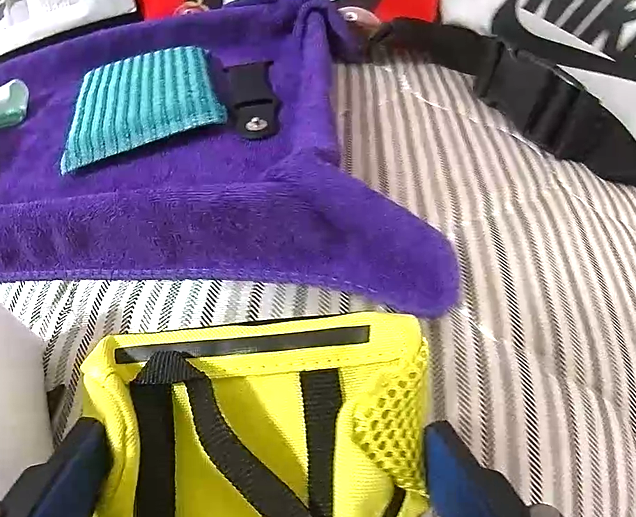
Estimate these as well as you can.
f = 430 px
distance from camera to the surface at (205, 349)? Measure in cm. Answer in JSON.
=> {"result_cm": 11.2}
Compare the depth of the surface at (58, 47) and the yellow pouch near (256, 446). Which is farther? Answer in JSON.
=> {"result": "surface at (58, 47)"}
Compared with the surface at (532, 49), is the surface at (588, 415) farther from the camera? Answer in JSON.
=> {"result": false}
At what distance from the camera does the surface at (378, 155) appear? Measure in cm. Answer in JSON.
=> {"result_cm": 20.7}
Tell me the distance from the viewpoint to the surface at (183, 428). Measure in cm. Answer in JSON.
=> {"result_cm": 10.3}
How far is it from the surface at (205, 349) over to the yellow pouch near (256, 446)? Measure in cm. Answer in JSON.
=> {"result_cm": 3.0}
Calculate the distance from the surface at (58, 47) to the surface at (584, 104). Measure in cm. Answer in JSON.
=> {"result_cm": 36.9}
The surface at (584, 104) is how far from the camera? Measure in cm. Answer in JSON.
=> {"result_cm": 18.5}
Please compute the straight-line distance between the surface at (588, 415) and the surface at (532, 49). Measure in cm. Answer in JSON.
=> {"result_cm": 20.6}
